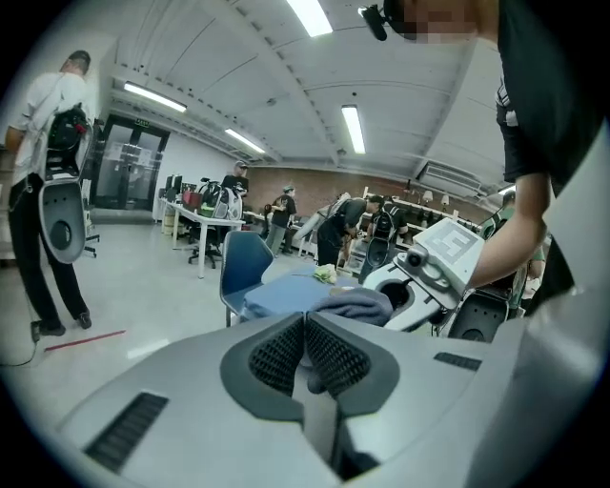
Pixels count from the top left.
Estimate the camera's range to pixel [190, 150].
The camera is 326.8 cm from pixel [190, 150].
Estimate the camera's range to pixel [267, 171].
The camera is 486.9 cm from pixel [267, 171].
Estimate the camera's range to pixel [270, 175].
The camera is 481.6 cm from pixel [270, 175].
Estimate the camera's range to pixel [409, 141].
The camera is 206.3 cm from pixel [409, 141].
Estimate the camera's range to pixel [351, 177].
The camera is 378.6 cm from pixel [351, 177].
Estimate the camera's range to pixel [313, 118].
The camera is 212.2 cm from pixel [313, 118].
